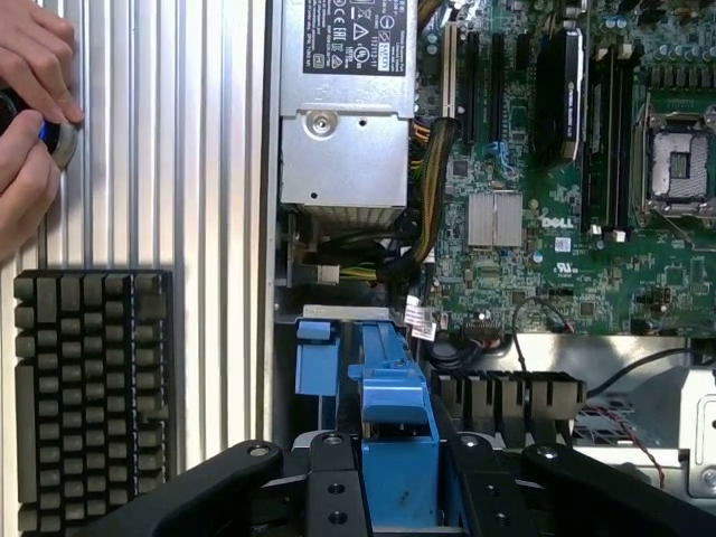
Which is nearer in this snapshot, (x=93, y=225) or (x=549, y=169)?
(x=549, y=169)

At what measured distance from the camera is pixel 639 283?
0.369 m

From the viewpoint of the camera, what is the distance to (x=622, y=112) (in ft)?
1.163

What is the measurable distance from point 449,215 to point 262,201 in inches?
6.33

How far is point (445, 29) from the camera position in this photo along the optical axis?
0.350 metres

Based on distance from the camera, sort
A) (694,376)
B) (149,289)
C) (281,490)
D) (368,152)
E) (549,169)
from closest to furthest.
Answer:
(281,490) < (368,152) < (694,376) < (549,169) < (149,289)

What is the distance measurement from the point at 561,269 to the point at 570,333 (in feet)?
0.178

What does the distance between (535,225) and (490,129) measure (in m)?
0.088

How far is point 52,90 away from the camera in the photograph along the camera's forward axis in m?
0.352

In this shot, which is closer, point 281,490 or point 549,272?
point 281,490

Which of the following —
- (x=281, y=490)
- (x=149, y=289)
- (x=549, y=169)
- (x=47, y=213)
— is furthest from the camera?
(x=47, y=213)

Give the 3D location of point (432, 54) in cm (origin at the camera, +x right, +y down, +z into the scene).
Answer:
(6.1, -17.9, 35.7)

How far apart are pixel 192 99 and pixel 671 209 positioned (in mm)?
421

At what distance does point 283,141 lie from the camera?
21.8cm

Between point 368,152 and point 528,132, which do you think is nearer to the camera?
point 368,152

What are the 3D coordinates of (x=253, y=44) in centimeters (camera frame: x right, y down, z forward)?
(-9.2, -20.3, 38.7)

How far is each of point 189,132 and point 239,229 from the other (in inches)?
3.83

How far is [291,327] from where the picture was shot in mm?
236

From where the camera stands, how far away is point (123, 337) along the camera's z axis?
356 millimetres

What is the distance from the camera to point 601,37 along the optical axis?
360 millimetres

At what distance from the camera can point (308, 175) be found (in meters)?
0.219

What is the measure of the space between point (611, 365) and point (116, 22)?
1.738 ft

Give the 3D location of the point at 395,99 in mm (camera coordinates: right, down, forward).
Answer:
(19, -86, 217)
